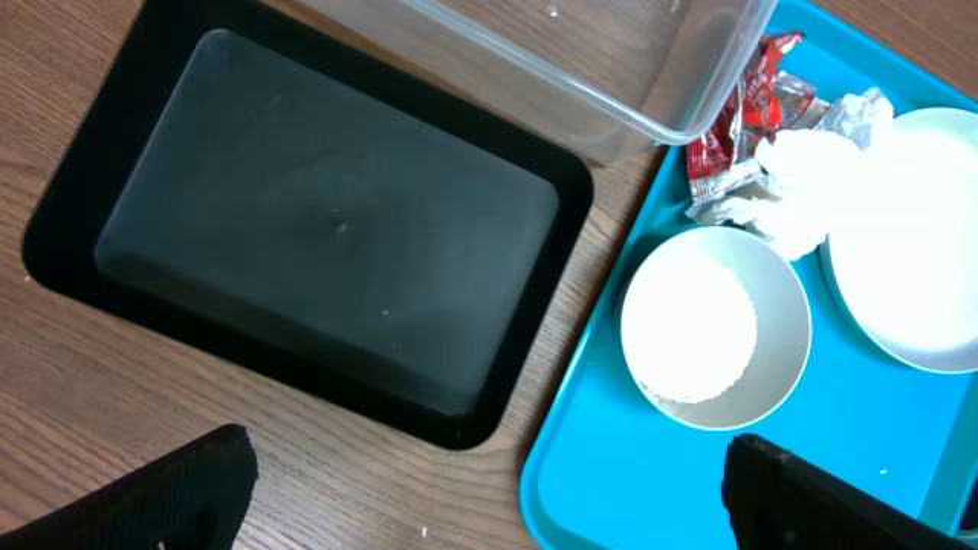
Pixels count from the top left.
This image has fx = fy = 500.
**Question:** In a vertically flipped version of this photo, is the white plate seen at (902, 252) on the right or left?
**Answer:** right

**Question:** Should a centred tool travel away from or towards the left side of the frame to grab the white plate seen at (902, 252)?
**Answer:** away from

